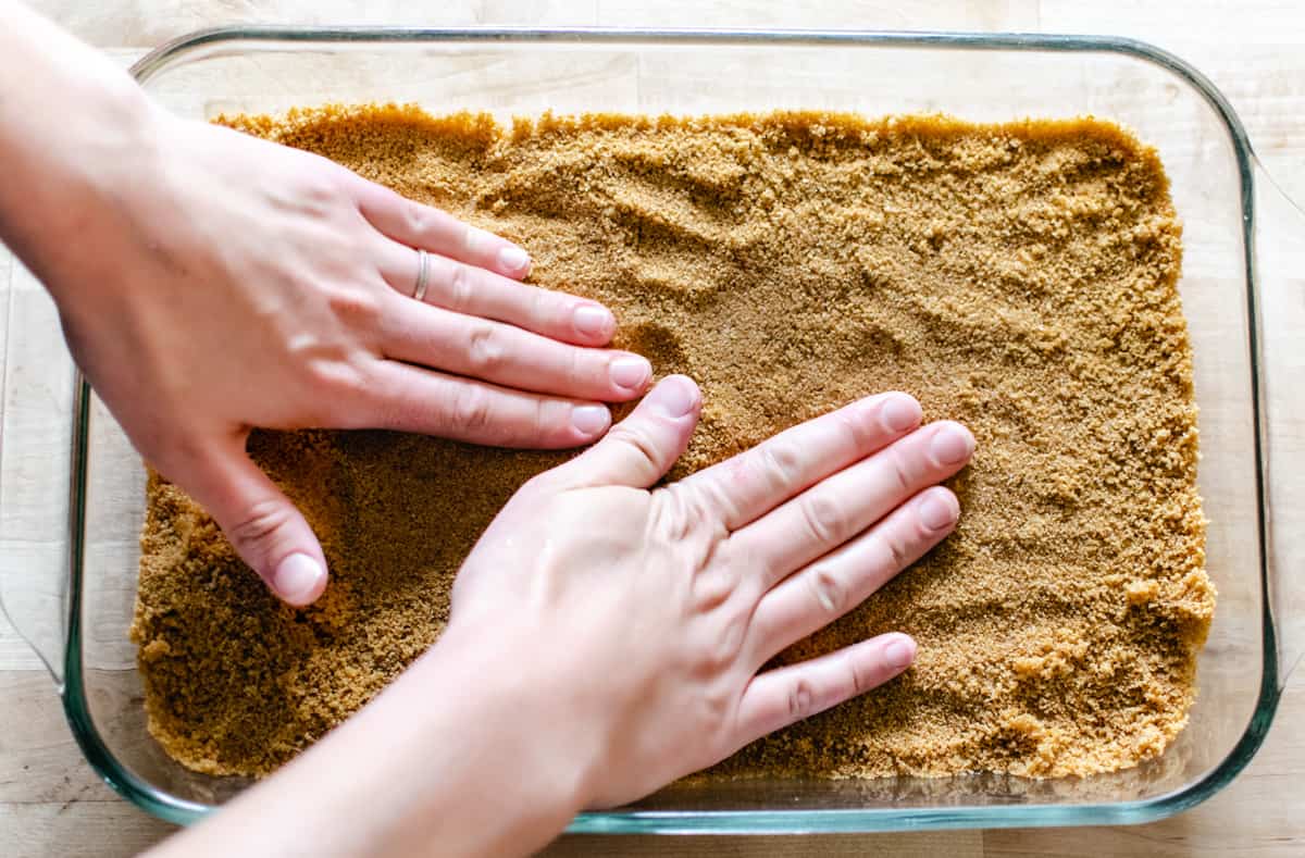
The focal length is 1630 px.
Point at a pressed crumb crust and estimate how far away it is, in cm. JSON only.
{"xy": [774, 348], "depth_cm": 47.1}
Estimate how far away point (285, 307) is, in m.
0.438
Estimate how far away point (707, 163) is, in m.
0.474
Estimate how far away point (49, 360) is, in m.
0.476
